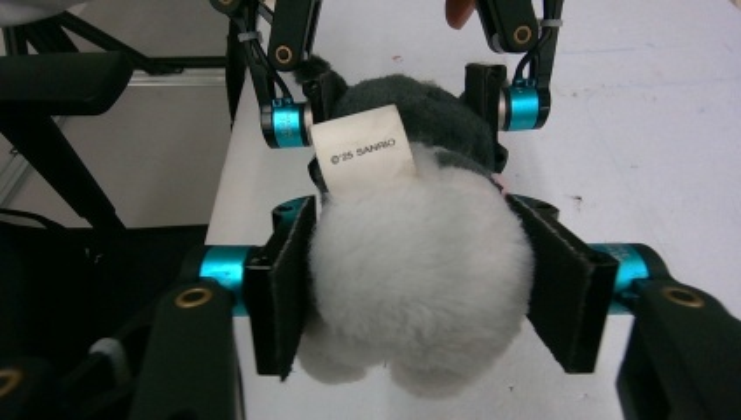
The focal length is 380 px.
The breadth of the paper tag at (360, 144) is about 0.021 metres.
